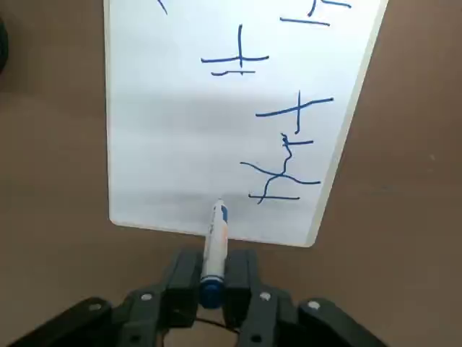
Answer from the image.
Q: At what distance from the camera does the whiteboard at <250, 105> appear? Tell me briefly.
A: 25 centimeters.
